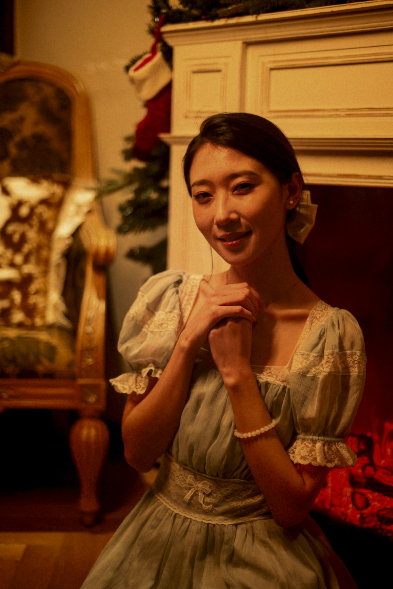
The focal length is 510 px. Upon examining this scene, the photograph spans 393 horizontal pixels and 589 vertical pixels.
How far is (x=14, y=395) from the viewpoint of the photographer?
1700mm

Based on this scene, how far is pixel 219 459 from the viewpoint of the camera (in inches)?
31.6

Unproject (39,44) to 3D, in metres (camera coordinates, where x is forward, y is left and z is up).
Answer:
(2.51, 0.77, 1.23)

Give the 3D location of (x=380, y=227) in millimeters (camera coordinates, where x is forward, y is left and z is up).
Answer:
(1519, -545, 197)

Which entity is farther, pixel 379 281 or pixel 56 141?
pixel 56 141

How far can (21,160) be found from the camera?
2.21 meters

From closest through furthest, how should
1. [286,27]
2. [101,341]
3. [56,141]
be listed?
1. [286,27]
2. [101,341]
3. [56,141]

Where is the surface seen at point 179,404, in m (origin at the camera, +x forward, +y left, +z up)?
(0.82, 0.03, -0.18)

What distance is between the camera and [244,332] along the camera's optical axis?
2.61ft

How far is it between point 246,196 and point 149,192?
1093 mm

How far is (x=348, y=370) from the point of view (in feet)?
2.60

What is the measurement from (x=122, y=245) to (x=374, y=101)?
4.58 feet

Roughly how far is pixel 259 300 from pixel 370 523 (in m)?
1.01

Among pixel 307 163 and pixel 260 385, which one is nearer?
pixel 260 385

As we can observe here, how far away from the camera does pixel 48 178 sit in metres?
2.18

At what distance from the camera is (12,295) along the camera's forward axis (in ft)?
6.62

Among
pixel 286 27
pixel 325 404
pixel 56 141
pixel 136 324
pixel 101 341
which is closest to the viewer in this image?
pixel 325 404

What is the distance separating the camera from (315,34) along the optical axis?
140 cm

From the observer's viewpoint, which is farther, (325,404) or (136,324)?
(136,324)

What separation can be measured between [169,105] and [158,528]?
4.48ft

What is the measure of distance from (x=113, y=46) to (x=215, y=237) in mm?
1849

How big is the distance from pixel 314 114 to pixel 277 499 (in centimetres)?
109

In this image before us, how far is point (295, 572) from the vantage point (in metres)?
0.75
